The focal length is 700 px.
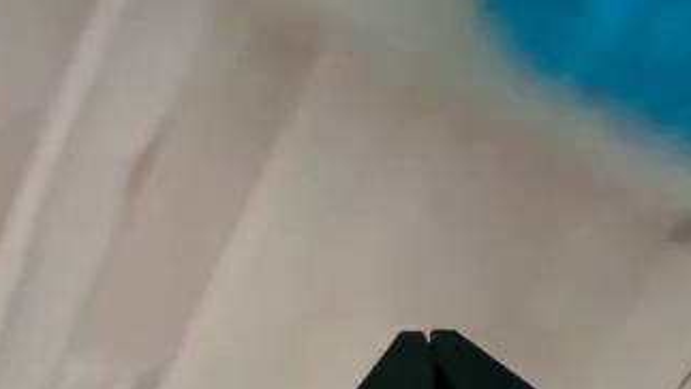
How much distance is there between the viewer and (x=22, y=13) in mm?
302

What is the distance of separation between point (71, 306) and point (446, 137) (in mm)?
192

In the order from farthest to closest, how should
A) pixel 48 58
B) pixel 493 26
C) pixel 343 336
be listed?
pixel 343 336, pixel 48 58, pixel 493 26

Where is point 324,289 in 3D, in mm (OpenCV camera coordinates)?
(-10, 46, 329)

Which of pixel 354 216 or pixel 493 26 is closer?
pixel 493 26

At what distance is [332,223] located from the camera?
32.3cm

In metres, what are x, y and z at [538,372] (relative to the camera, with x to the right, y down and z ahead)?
(0.097, 0.090, 0.340)

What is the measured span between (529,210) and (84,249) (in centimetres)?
20.8

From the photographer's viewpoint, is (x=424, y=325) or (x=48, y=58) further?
(x=424, y=325)

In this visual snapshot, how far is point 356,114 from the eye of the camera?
1.032 feet

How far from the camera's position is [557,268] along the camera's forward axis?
33.1cm

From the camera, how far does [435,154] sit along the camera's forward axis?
0.32 m

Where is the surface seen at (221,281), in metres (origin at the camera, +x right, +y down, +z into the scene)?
(-0.058, 0.041, 0.326)

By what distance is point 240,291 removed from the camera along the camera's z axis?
0.33 metres

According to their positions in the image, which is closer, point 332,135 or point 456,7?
point 456,7

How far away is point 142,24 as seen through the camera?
0.30 metres

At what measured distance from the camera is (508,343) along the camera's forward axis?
337 mm

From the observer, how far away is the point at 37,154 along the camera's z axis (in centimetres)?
31.3

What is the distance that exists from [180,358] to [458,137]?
0.17m

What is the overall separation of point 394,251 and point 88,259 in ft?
0.47

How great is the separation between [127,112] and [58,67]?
34 mm

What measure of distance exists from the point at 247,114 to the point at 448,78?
0.16m

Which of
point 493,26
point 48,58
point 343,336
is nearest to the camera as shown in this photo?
point 493,26
